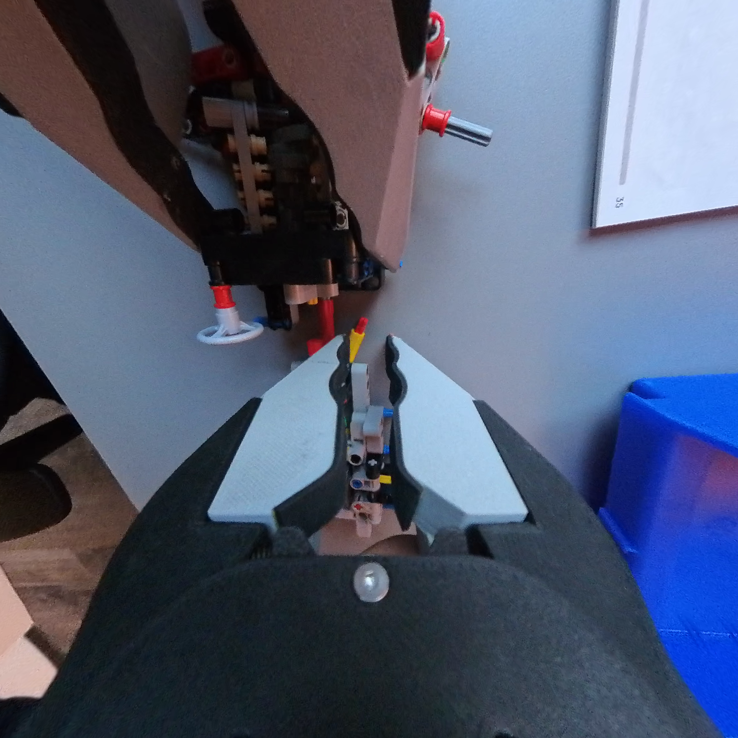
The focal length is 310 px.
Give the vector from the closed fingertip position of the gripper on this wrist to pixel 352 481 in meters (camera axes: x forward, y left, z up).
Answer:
(0.014, 0.008, -0.074)

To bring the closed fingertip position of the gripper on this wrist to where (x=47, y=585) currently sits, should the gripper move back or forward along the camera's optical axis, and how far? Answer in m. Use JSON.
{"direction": "forward", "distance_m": 1.532}

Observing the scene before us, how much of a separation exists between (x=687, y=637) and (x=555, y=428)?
0.591ft

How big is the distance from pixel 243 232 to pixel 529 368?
139mm

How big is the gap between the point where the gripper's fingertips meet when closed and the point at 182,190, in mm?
91

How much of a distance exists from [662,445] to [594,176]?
0.103 m

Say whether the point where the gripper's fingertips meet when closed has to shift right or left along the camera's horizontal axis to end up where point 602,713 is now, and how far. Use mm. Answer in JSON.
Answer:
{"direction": "right", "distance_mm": 29}

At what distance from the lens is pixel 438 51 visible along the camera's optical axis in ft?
0.305

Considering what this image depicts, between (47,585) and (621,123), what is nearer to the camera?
(621,123)

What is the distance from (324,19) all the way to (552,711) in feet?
0.336

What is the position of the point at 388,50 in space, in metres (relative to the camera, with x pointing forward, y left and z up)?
(0.052, -0.003, 0.053)

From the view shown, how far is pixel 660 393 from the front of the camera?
0.129m

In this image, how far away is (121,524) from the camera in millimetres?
1360

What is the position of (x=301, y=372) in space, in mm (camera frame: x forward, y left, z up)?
(107, 23, -1)

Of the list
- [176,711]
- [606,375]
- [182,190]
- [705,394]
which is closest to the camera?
[176,711]

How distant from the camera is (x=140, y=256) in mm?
157

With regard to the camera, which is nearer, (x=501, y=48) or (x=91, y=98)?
(x=91, y=98)

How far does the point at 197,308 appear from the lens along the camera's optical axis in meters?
0.163

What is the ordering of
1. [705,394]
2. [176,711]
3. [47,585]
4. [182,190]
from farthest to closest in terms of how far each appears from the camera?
[47,585] > [705,394] > [182,190] > [176,711]

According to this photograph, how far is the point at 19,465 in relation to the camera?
296 millimetres

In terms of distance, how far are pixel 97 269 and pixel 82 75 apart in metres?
0.131

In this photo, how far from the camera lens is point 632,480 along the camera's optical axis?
124 mm

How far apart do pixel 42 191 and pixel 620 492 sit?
0.301m

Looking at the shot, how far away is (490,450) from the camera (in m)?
0.079

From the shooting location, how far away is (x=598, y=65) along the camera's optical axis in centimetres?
10.8

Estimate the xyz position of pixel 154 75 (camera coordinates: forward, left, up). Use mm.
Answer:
(85, 59, 81)

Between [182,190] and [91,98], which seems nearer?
[91,98]
